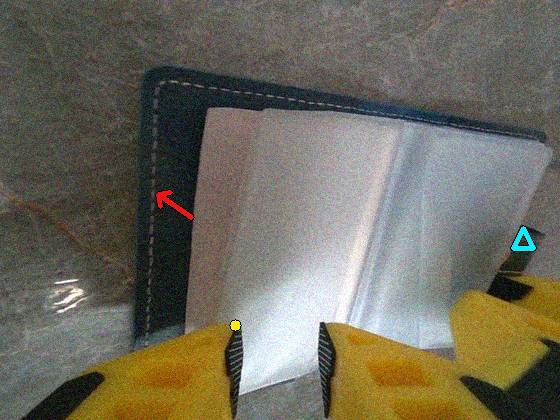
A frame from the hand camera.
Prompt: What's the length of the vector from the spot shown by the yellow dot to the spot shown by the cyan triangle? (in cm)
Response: Approx. 13.1 cm.

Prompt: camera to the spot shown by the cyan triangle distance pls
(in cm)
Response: Approx. 14.5 cm.

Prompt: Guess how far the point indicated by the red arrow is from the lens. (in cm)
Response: Approx. 8.9 cm.

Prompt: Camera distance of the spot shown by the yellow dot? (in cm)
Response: Approx. 8.6 cm.

